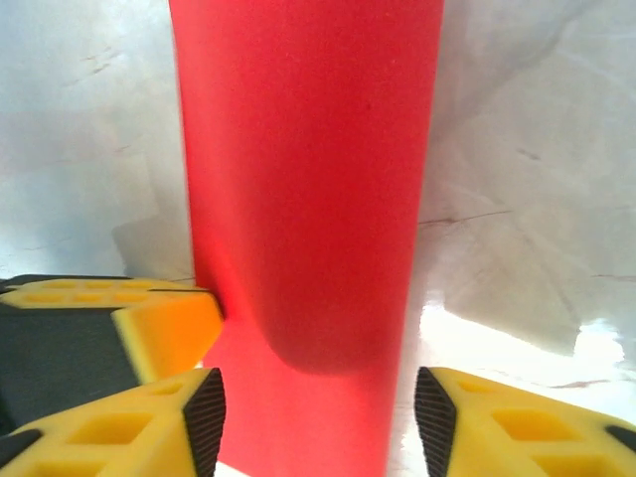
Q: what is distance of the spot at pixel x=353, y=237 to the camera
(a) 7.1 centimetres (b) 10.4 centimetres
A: (b)
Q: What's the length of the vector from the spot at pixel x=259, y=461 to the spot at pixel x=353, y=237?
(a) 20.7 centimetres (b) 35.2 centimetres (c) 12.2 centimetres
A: (c)
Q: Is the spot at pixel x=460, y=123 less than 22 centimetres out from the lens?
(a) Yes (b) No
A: (a)
